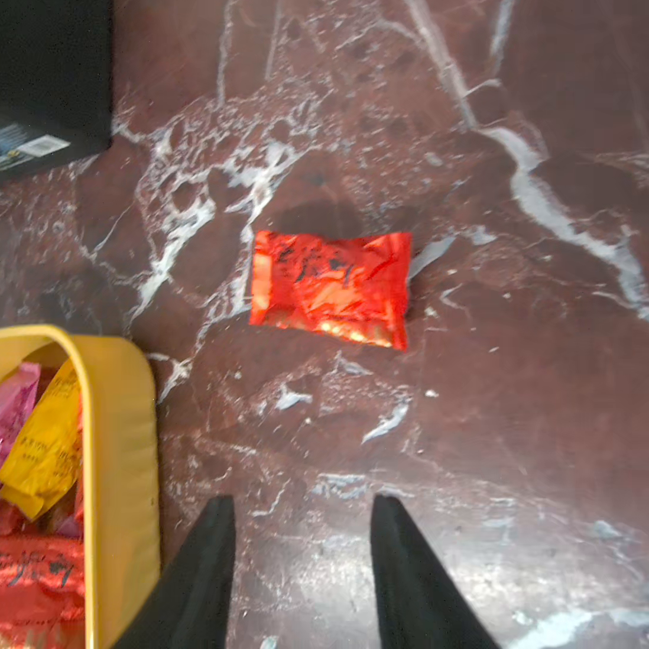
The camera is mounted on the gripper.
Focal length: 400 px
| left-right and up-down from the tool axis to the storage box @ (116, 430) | left: 4.6 in, down: 3.9 in |
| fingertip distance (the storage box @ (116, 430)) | 7.8 in |
